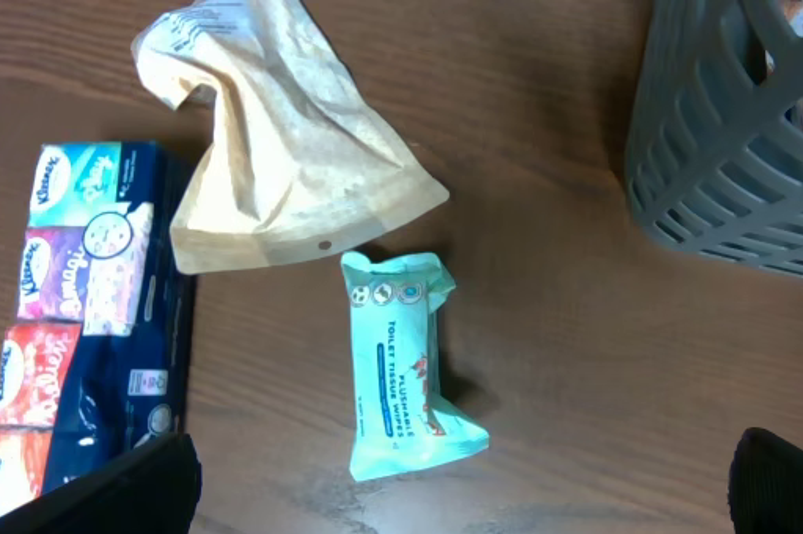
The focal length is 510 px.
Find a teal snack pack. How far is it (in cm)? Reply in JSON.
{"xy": [417, 434], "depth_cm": 26.0}
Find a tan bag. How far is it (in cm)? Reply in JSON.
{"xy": [311, 181], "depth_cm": 30.3}
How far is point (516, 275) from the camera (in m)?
0.318
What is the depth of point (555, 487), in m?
0.297
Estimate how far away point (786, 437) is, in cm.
29.4
